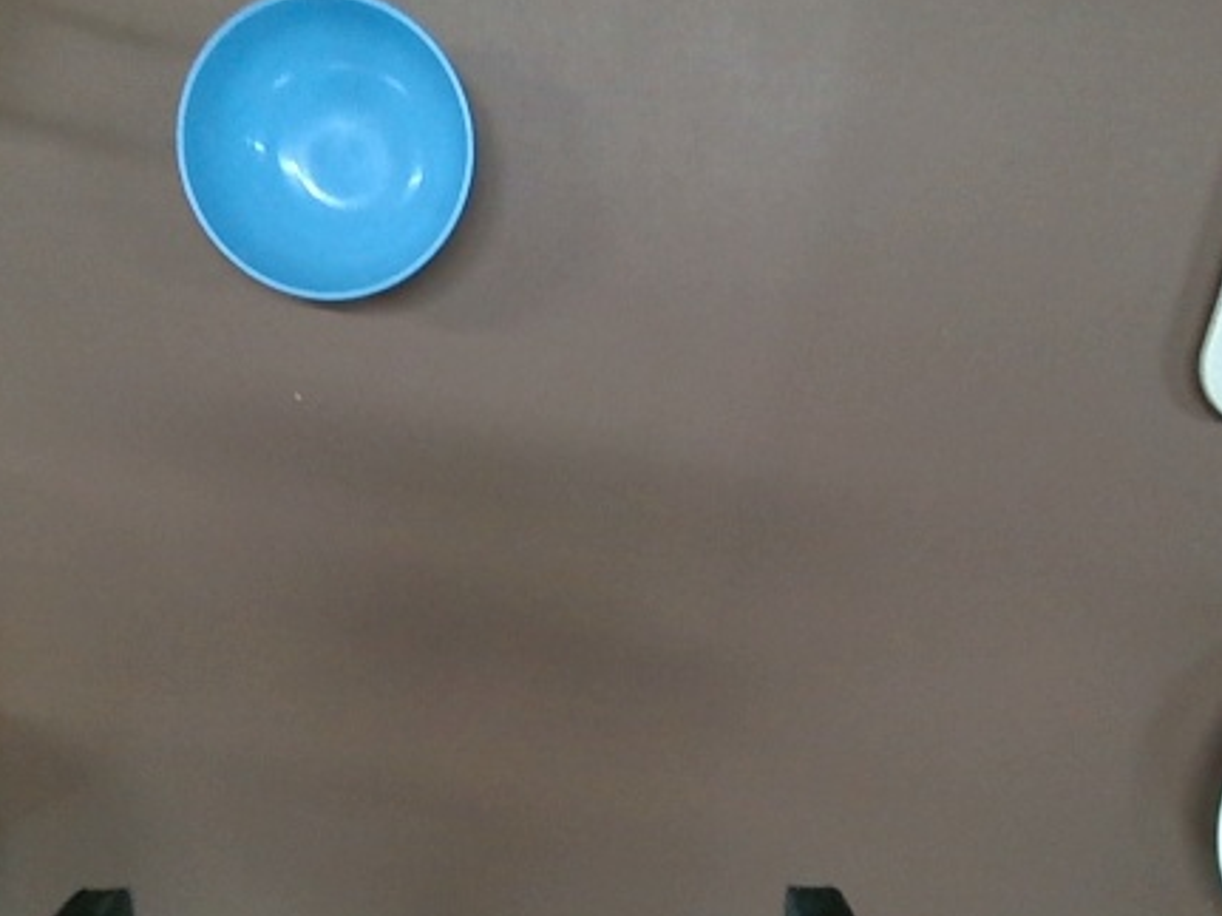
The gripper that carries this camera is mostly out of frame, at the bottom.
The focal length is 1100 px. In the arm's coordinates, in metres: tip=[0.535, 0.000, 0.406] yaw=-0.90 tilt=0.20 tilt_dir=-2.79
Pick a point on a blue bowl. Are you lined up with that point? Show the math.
Blue bowl: at (327, 126)
Spot straight below the gripper: (564, 391)
Gap right in the picture ≈ -0.110 m
Gap up in the picture ≈ 0.131 m
Picture right, in the arm's axes = (cos(yaw), sin(yaw)) = (cos(-0.90), sin(-0.90)) = (0.622, -0.783)
Picture up, in the arm's axes = (-sin(yaw), cos(yaw)) = (0.783, 0.622)
Move = gap right × picture right + gap up × picture up = -0.110 × (0.622, -0.783) + 0.131 × (0.783, 0.622) = (0.034, 0.168) m
Target = tip + move = (0.535, 0.000) + (0.034, 0.168) = (0.569, 0.168) m
Length of the move = √(0.034² + 0.168²) = 0.171 m
Lined up (within 0.02 m)? 0.171 ≥ 0.02, so no
